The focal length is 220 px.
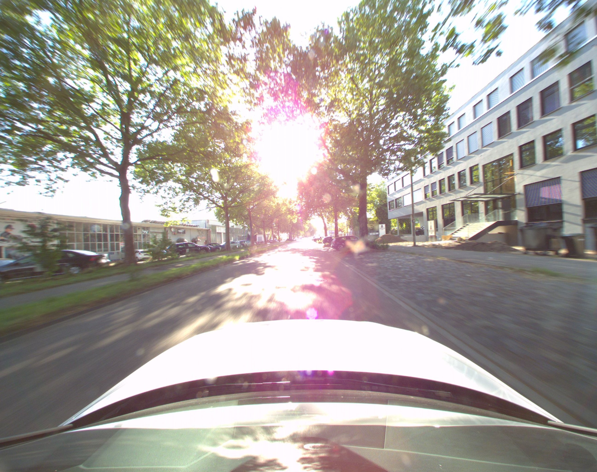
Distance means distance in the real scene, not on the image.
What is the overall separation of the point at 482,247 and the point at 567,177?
9174mm

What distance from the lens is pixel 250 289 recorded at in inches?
259

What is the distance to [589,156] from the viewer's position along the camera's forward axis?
45.7 feet

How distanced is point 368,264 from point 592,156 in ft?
52.9

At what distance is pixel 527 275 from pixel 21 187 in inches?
875

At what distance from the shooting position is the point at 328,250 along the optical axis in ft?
75.7

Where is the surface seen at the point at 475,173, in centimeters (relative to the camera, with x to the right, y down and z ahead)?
(1983, -687, 2565)

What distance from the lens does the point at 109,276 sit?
10125mm

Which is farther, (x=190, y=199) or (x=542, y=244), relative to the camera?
(x=190, y=199)

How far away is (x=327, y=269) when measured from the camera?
10159 mm

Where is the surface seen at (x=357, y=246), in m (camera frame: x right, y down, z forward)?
(4.45, 0.92, 18.14)

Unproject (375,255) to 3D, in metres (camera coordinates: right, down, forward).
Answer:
(4.75, 1.32, 14.51)

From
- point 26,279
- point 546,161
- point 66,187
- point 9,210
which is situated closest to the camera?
point 26,279

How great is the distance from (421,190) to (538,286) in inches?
1269

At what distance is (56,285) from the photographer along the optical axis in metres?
8.05

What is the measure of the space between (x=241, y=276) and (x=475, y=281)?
761 centimetres

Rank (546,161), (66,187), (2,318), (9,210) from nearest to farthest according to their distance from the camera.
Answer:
1. (2,318)
2. (66,187)
3. (546,161)
4. (9,210)

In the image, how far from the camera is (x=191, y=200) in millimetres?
27644

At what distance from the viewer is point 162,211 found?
25.5 metres

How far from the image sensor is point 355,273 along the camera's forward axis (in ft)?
29.1

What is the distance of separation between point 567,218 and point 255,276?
21129 millimetres

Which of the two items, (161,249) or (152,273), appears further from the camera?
(161,249)

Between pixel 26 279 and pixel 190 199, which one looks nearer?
pixel 26 279
